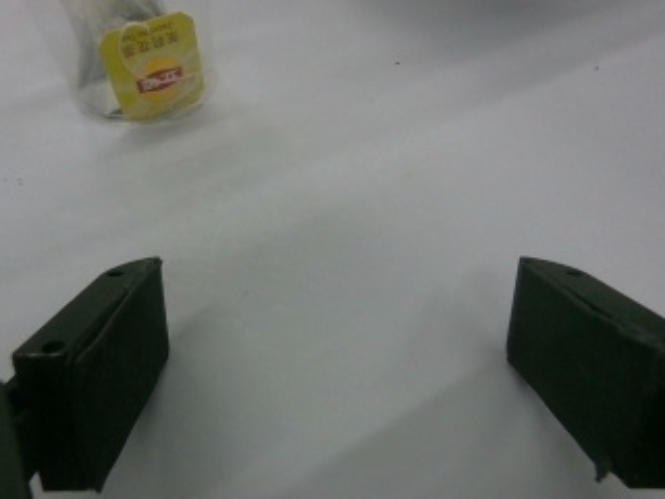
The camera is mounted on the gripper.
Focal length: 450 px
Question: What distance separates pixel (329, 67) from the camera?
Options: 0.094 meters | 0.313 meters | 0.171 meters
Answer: 0.171 meters

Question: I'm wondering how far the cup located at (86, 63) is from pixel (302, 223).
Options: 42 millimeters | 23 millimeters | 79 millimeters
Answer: 79 millimeters

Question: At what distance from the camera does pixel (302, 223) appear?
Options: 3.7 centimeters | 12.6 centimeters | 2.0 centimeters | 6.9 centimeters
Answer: 12.6 centimeters

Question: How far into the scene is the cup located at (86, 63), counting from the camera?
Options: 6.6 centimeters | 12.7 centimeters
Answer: 12.7 centimeters

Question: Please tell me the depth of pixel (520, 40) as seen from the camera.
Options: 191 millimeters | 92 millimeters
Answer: 191 millimeters

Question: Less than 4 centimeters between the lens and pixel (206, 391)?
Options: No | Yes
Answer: No

